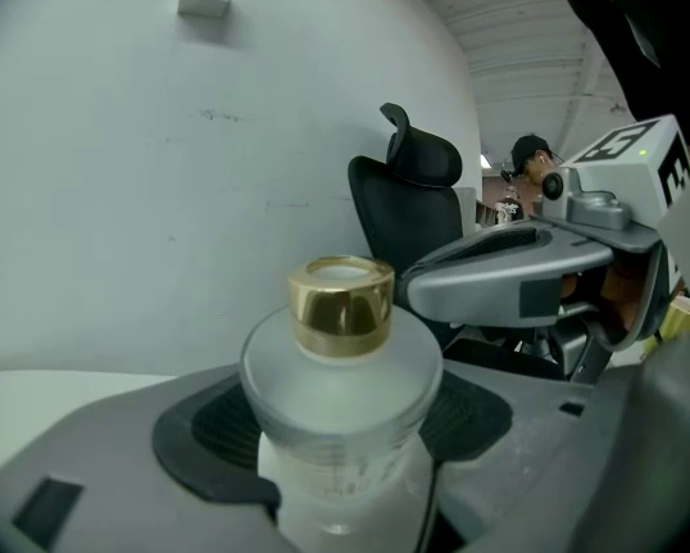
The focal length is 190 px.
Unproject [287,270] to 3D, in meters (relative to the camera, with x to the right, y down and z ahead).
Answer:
(-0.100, -0.011, 0.331)

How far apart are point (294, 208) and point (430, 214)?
0.315 metres

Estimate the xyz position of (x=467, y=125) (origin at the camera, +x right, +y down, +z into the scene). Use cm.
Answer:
(76.0, -92.0, 87.9)

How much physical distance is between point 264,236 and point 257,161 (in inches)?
4.90

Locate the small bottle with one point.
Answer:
(340,366)

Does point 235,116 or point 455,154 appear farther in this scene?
point 455,154

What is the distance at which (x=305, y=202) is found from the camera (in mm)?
331

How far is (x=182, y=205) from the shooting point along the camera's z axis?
209 millimetres

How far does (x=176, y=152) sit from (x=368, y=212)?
300 millimetres

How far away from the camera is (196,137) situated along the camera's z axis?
0.641 ft

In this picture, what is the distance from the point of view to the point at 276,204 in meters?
0.298

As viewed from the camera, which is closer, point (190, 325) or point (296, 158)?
point (190, 325)

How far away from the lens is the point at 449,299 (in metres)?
0.084

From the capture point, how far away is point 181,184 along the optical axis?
7.88 inches

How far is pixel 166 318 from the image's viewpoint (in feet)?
0.702

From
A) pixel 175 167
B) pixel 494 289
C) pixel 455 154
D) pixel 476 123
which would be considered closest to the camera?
pixel 494 289

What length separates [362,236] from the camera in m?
0.429

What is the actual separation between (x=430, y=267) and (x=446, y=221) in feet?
1.574
